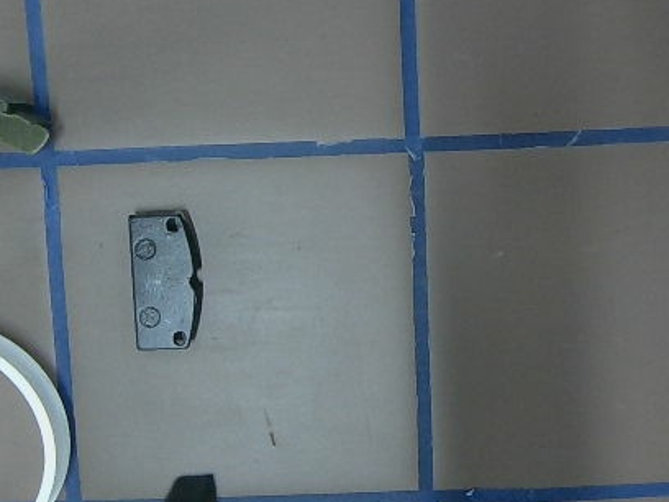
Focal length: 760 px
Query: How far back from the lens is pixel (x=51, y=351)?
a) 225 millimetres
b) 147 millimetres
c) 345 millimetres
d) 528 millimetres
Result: d
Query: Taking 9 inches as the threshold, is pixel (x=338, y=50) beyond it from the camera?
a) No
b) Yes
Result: b
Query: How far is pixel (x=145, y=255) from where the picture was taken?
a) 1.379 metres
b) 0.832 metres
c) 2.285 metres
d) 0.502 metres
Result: d
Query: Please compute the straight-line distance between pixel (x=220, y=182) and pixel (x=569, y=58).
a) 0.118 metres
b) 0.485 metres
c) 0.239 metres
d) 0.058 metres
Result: c
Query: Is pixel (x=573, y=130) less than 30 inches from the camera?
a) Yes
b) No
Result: a
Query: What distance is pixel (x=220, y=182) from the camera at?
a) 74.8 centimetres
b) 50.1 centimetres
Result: b
